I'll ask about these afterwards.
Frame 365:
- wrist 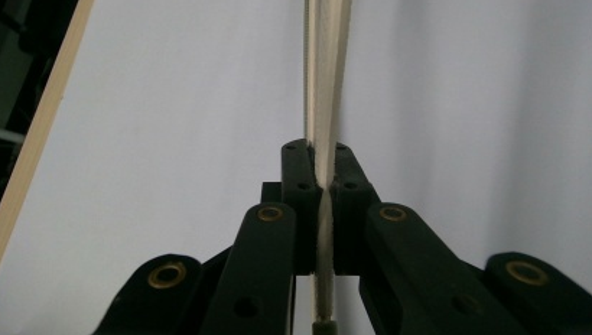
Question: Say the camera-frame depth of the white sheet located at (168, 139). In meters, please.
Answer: ~0.244 metres

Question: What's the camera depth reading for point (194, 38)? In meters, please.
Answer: ~0.258 metres

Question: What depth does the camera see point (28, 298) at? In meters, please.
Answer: ~0.279 metres

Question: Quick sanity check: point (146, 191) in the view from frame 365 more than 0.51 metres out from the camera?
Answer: nope

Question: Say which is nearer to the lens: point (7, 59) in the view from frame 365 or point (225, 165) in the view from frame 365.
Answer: point (225, 165) in the view from frame 365

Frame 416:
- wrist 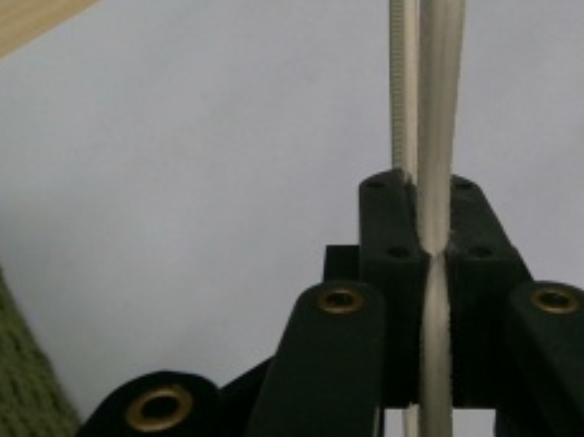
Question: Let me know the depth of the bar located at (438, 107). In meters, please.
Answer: ~0.078 metres

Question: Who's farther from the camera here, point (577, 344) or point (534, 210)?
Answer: point (534, 210)

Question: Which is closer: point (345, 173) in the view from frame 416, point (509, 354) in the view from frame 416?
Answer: point (509, 354) in the view from frame 416

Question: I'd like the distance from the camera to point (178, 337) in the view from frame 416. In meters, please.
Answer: ~0.283 metres

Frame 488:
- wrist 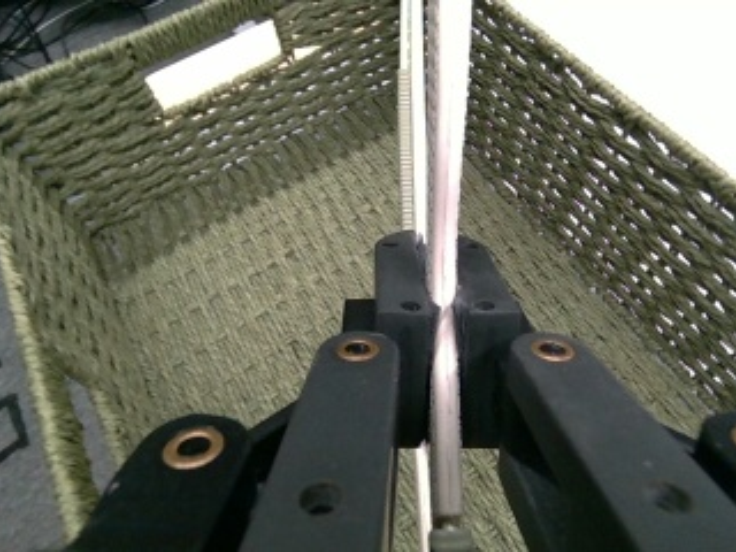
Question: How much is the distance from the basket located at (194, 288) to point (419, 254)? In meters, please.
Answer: ~0.239 metres

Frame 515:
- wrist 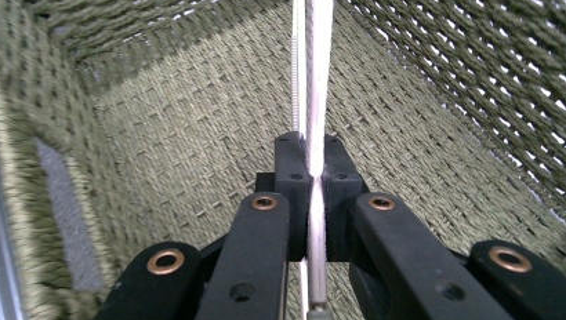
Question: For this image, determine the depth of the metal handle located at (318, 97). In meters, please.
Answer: ~0.081 metres

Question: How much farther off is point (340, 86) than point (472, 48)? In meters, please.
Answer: ~0.054 metres

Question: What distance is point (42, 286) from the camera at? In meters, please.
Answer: ~0.093 metres

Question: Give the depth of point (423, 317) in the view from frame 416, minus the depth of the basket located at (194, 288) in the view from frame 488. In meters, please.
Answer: -0.233 metres

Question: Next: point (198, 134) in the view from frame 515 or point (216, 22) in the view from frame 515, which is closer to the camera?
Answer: point (198, 134) in the view from frame 515

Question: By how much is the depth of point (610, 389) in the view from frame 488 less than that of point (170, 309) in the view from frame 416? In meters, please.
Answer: 0.224 metres

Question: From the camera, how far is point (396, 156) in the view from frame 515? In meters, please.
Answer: ~0.225 metres

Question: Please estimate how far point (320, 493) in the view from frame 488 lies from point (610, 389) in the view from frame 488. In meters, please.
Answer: ~0.041 metres

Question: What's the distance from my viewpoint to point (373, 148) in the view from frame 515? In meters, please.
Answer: ~0.229 metres

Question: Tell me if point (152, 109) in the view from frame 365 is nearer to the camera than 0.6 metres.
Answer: yep

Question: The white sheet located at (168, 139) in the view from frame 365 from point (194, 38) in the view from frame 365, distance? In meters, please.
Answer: ~0.088 metres

